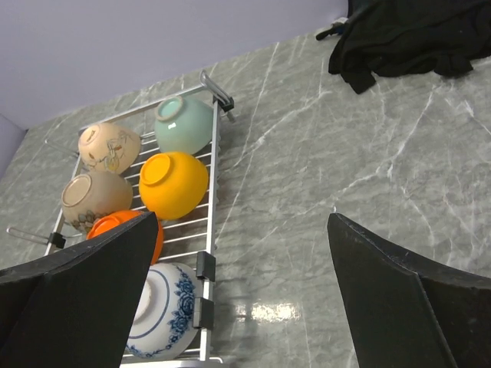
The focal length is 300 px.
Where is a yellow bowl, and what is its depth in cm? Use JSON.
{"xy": [173, 185], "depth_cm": 42.0}
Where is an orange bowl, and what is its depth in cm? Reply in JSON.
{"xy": [113, 218], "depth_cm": 42.2}
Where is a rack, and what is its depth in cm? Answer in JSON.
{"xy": [222, 106], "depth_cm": 52.2}
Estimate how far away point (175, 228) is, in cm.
49.4
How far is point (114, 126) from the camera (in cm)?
54.5
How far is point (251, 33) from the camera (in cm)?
65.2
